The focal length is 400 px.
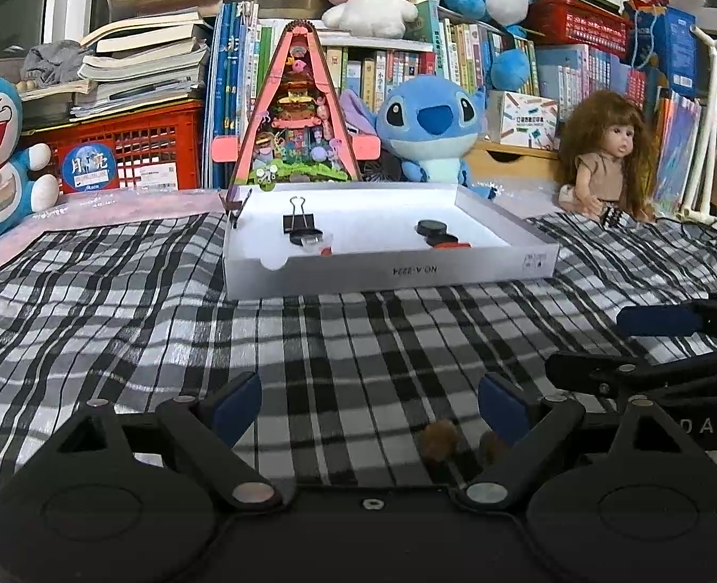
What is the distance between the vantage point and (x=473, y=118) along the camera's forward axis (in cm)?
48.7

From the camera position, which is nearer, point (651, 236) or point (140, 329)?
point (140, 329)

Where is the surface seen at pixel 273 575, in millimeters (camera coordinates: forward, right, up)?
(42, -12, -38)

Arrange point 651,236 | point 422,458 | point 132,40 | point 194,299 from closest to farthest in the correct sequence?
1. point 422,458
2. point 194,299
3. point 132,40
4. point 651,236

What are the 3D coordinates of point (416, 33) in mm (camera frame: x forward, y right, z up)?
(578, 96, 442)

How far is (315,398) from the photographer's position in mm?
210

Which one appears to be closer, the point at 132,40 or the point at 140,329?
the point at 140,329

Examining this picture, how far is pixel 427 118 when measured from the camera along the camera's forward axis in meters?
0.469

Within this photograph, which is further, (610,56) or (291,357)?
(610,56)

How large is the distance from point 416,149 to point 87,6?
30.56 inches

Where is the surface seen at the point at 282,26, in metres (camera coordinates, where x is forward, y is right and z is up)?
(0.635, -0.151, 0.508)

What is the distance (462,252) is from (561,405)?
0.775 ft

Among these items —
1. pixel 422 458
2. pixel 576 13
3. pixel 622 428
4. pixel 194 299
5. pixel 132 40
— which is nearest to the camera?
pixel 622 428

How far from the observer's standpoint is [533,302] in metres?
0.309

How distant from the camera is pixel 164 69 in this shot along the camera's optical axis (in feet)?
1.453

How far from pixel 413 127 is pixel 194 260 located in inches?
12.65

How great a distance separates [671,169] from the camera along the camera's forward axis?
63.0cm

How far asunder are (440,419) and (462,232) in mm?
297

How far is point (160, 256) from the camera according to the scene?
1.064 feet

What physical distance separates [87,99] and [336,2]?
459 millimetres

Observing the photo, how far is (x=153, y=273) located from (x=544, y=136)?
0.648 metres

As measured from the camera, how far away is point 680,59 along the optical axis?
1.751 feet

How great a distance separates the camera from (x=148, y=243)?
358 mm
